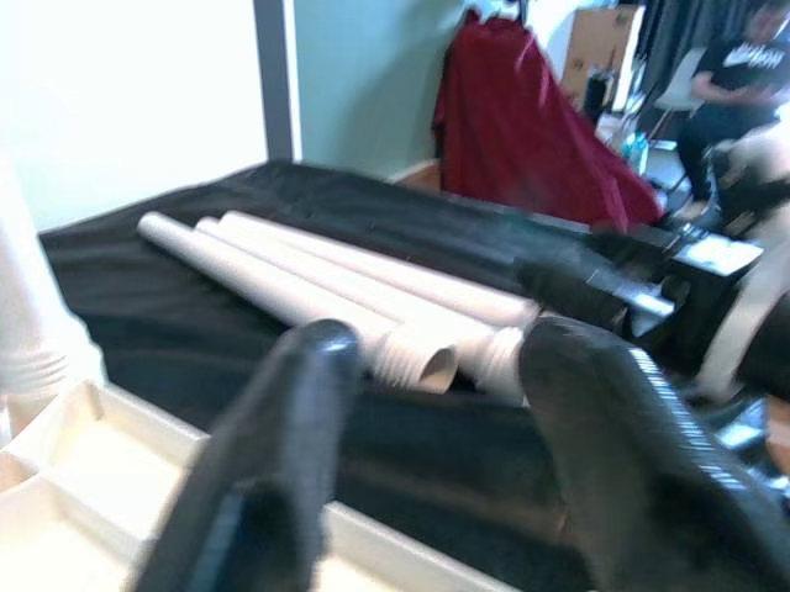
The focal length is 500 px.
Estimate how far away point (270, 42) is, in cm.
86.7
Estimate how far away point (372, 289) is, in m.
0.41
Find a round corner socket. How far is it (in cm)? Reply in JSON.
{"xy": [415, 358], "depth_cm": 33.6}
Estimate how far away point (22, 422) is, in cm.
27.4
